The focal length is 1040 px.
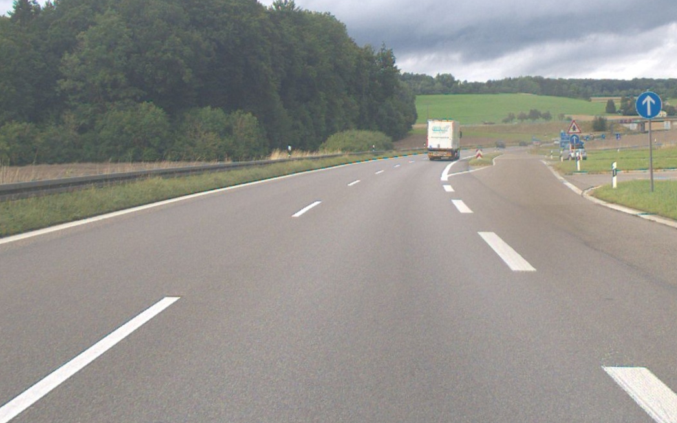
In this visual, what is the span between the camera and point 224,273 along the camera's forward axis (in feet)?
40.8

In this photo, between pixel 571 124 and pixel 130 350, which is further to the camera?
pixel 571 124

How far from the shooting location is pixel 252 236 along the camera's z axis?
685 inches

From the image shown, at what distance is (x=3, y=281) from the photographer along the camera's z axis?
11699mm

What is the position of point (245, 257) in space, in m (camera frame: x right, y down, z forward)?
(-1.25, 0.58, 14.22)

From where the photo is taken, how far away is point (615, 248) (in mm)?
15588

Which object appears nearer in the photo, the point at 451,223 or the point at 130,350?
the point at 130,350

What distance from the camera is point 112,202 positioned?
23.8 meters

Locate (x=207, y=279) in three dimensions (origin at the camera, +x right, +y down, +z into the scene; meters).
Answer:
(-1.47, 0.73, 11.95)

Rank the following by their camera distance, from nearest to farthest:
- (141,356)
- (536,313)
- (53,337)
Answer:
(141,356) → (53,337) → (536,313)

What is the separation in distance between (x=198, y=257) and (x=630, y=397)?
8531mm

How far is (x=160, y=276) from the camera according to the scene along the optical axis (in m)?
11.9

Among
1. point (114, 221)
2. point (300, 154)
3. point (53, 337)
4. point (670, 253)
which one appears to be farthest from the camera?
point (300, 154)

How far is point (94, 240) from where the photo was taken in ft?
54.6

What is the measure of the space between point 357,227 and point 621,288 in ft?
27.7

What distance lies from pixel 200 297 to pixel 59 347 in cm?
264

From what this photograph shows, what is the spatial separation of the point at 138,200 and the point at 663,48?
15.2 m

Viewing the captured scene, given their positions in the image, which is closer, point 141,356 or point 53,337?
point 141,356

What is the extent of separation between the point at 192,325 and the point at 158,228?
10009mm

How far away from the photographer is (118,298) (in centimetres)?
1047

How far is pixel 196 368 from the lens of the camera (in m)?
7.24

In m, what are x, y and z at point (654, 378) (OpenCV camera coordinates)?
(2.10, 1.06, 6.90)

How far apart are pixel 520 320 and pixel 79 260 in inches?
259
